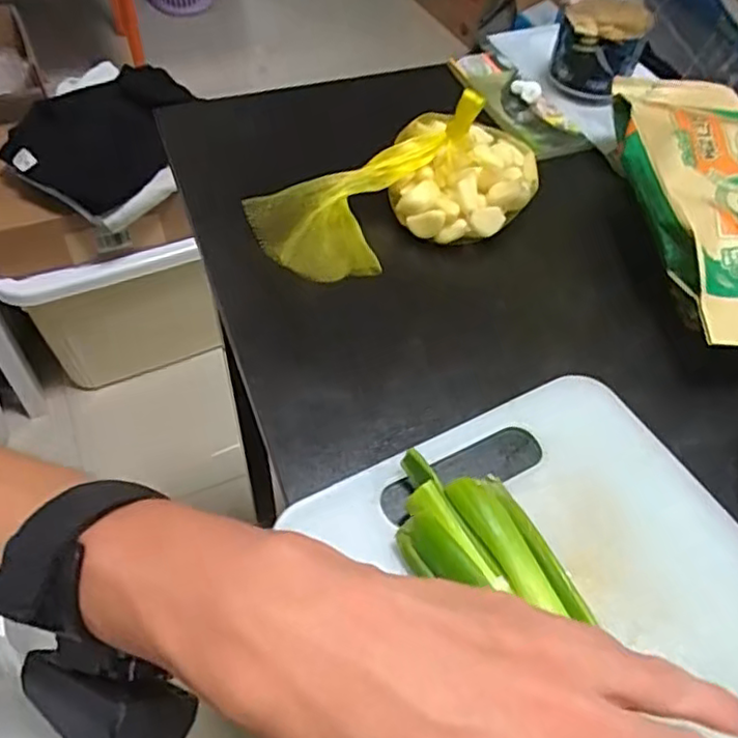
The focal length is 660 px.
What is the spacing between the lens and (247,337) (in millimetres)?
565

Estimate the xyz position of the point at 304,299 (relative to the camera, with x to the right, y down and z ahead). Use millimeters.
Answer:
(-54, -58, 550)

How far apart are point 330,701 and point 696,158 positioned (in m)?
0.377

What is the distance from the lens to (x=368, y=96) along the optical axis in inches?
23.04

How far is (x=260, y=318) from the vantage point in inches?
21.95

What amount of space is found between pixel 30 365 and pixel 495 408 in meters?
0.987

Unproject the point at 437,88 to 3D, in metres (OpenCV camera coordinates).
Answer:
(0.062, -0.252, 0.596)

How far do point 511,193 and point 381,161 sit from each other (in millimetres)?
86

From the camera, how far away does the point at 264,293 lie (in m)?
0.544

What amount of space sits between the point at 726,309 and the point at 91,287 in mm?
890

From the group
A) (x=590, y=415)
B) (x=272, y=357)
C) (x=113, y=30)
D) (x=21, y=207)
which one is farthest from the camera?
(x=113, y=30)

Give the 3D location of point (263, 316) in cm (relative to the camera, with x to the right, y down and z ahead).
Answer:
(-8.8, -4.4, 55.6)

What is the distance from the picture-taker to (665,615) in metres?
0.293

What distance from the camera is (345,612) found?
0.185m

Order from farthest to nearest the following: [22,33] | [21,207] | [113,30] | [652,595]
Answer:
[113,30], [22,33], [21,207], [652,595]

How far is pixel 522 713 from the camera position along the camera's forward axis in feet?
0.593

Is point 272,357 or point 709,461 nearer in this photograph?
point 709,461

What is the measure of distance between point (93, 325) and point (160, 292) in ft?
0.403

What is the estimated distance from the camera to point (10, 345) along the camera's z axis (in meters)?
1.067

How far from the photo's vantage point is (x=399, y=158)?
0.429 meters

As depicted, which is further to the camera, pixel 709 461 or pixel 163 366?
pixel 163 366

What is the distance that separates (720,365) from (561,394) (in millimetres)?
98
